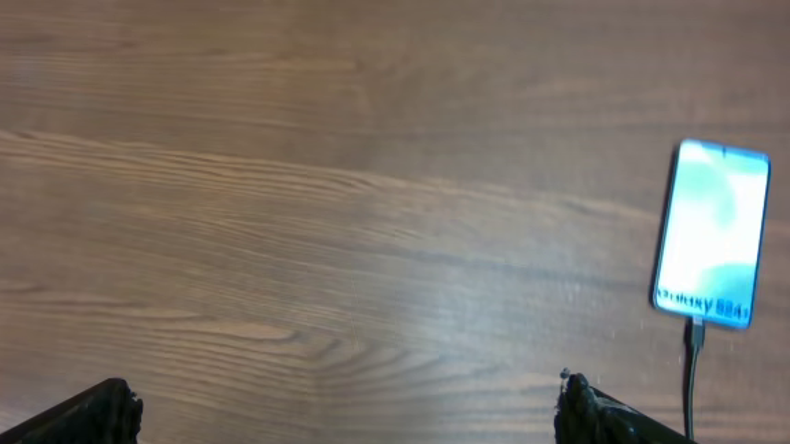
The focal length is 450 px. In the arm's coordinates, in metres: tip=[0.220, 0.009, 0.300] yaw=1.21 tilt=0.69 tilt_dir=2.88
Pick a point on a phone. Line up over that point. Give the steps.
Phone: at (717, 193)
Where the gripper would land: (380, 366)
Gap right in the image ≈ 0.302 m
Gap up in the image ≈ 0.150 m
Image right, in the arm's axes = (cos(yaw), sin(yaw)) = (cos(1.21), sin(1.21)) = (0.353, 0.936)
Image up, in the arm's axes = (-sin(yaw), cos(yaw)) = (-0.936, 0.353)
Move = gap right × image right + gap up × image up = 0.302 × (0.353, 0.936) + 0.150 × (-0.936, 0.353) = (-0.034, 0.336) m
Goal = tip + move = (0.220, 0.009) + (-0.034, 0.336) = (0.186, 0.345) m
Length of the move = √((-0.034)² + 0.336²) = 0.338 m
Lined up already (within 0.02 m)? 0.338 ≥ 0.02, so no
